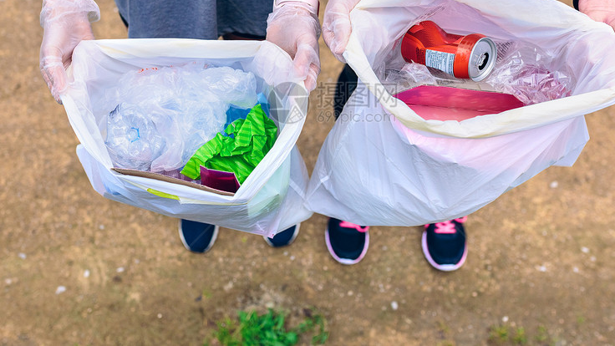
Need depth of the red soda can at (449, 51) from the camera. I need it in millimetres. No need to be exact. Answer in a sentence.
Measured from the camera, the red soda can at (449, 51) is 827 millimeters away.
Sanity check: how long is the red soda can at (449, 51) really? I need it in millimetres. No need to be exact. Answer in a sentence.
The physical length of the red soda can at (449, 51) comes to roughly 122 millimeters.
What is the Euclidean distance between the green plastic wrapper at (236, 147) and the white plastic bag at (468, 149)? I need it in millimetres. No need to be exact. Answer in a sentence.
The distance of the green plastic wrapper at (236, 147) from the white plastic bag at (468, 149) is about 298 millimeters.
